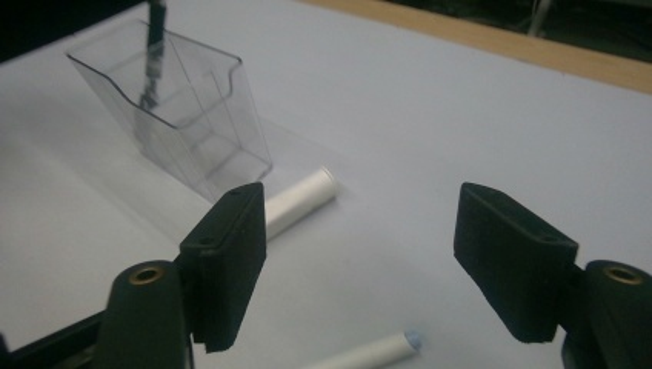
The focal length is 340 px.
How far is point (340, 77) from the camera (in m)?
0.373
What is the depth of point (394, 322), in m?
0.203
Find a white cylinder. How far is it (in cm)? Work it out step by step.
Location: (288, 206)
Opposite edges: (288, 189), (305, 215)
Apparent span = sqrt((305 - 288)**2 + (215 - 189)**2) = 31 px
True span ~ 2.3 cm
Depth = focal length * true span / apparent span = 340 * 2.3 / 31 = 25.2 cm
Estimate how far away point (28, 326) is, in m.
0.219
